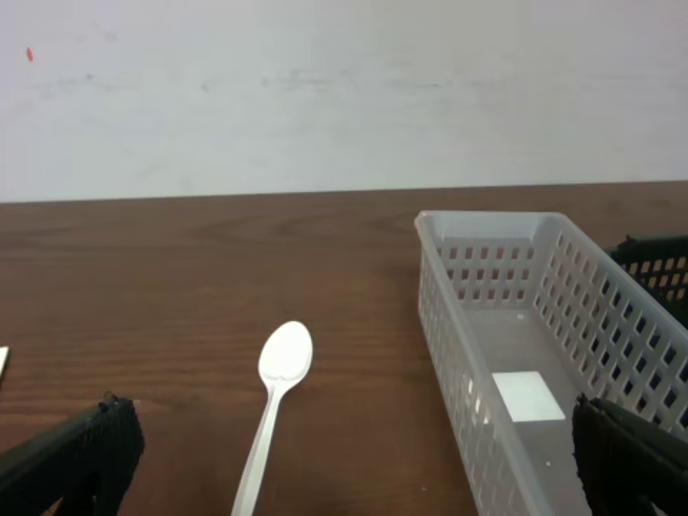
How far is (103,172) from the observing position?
56.8cm

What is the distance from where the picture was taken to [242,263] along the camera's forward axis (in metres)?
0.468

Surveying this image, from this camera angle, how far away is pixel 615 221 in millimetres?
586

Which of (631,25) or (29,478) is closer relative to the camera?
(29,478)

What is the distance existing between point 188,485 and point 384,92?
1.556 ft

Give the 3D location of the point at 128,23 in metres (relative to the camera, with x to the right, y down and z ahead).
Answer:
(-0.228, -0.248, 0.492)

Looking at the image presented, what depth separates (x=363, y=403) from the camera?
321 mm

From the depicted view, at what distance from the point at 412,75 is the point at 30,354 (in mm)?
486

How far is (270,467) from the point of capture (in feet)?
0.904

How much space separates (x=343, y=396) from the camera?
326 millimetres

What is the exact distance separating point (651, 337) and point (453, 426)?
135 millimetres

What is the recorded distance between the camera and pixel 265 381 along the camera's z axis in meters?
0.326

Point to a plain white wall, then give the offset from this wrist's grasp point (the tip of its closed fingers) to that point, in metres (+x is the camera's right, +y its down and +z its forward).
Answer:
(318,86), offset (-0.031, -0.239, 0.462)

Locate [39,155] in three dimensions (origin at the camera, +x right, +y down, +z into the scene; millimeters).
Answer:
(-357, -120, 546)

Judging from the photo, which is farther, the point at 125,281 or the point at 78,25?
the point at 78,25

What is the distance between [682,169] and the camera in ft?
2.327

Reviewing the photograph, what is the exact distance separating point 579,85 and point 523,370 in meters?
0.444

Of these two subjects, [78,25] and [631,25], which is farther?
[631,25]
